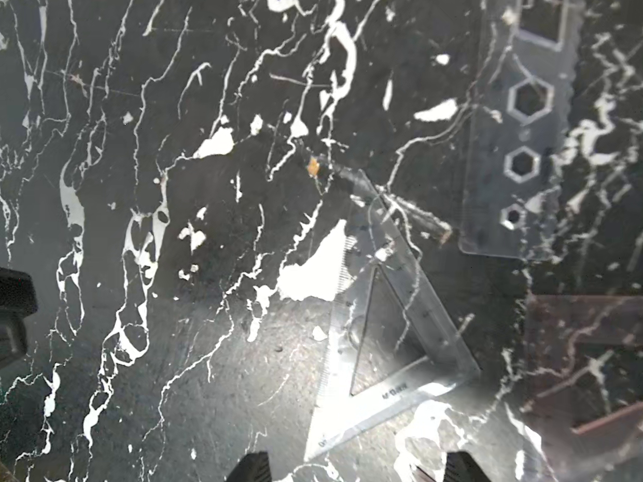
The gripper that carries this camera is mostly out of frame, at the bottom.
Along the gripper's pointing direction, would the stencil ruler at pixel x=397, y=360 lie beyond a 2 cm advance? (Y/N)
Y
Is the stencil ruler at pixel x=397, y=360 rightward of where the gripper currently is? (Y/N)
Y
